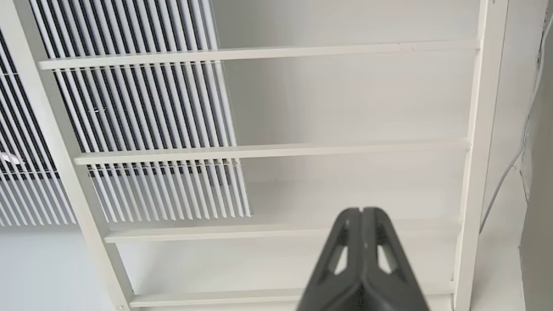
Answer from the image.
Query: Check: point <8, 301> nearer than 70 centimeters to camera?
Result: no
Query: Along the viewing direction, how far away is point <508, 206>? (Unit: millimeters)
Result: 1020 millimeters
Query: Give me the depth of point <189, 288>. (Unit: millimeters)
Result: 1108 millimeters
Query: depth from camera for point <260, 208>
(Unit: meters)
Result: 1.148 meters
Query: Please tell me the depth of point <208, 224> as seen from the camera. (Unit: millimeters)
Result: 1061 millimeters
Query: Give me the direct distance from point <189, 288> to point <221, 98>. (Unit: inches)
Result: 21.0 inches
